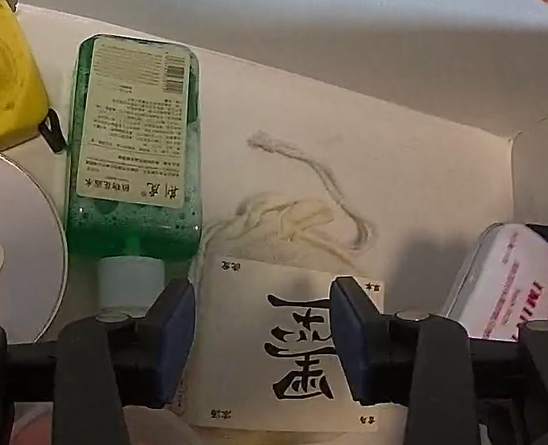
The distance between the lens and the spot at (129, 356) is 0.10 meters.
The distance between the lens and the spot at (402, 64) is 0.25 meters.
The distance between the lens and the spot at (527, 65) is 0.24 meters.
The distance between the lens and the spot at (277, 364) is 0.20 meters.
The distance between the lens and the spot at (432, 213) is 0.28 meters.
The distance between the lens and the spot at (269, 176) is 0.25 meters.
